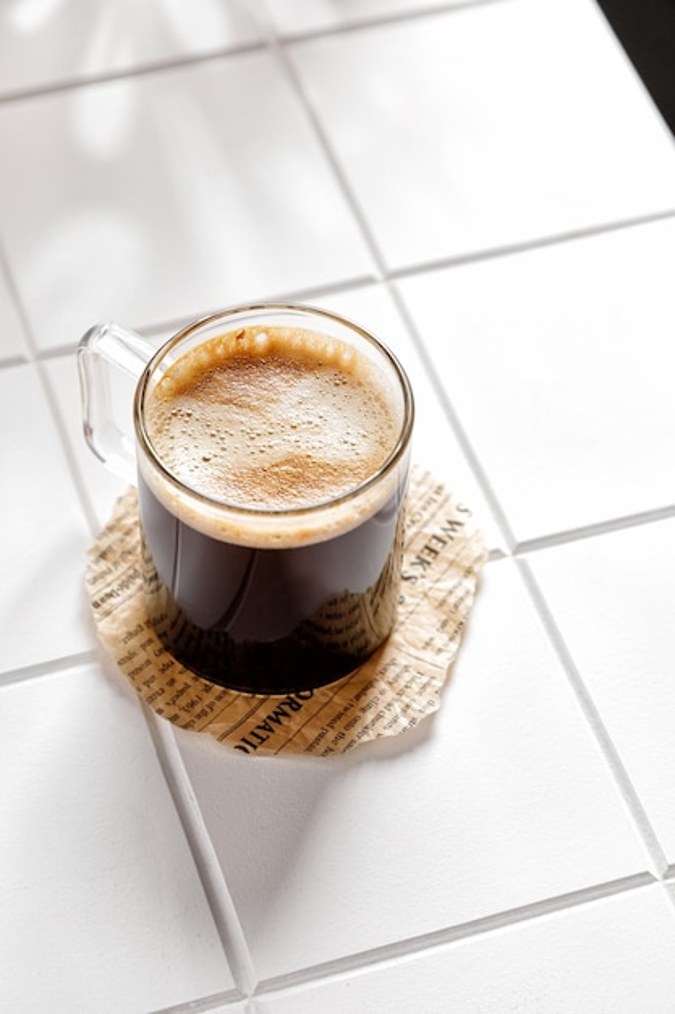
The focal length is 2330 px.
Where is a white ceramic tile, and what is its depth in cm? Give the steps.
Position in the image: (421, 807)
Opposite edges: (230, 891), (590, 736)
Size in pixels = sqrt((590 - 230)**2 + (891 - 736)**2) = 392 px
Physical size ~ 12.1 cm
Distance from the camera = focal length * physical size / size in pixels = 2330 * 12.1 / 392 = 71.9 cm
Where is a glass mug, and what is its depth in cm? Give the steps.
Position in the image: (263, 489)
Opposite edges: (220, 315), (308, 687)
Size in pixels = sqrt((308 - 220)**2 + (687 - 315)**2) = 382 px
Physical size ~ 11.6 cm
Distance from the camera = focal length * physical size / size in pixels = 2330 * 11.6 / 382 = 70.8 cm
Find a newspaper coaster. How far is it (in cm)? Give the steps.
Position in the image: (329, 705)
Opposite edges: (115, 660), (465, 621)
Size in pixels = sqrt((465 - 115)**2 + (660 - 621)**2) = 352 px
Physical size ~ 11.3 cm
Distance from the camera = focal length * physical size / size in pixels = 2330 * 11.3 / 352 = 74.8 cm
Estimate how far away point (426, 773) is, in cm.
72.8
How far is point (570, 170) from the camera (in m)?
0.900
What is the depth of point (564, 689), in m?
0.748
